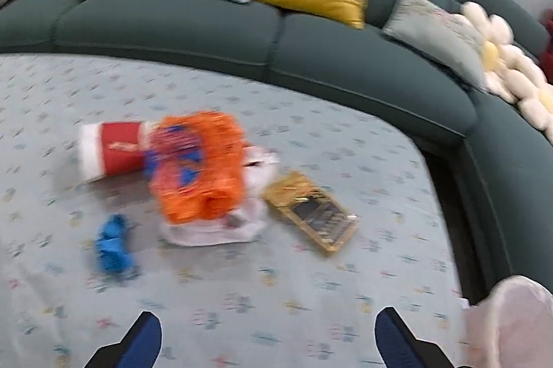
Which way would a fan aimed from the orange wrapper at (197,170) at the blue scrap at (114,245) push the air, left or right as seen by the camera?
left
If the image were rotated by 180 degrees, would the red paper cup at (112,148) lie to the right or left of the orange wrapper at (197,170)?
right
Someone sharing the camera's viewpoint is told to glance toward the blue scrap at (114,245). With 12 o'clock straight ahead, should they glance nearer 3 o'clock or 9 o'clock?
9 o'clock
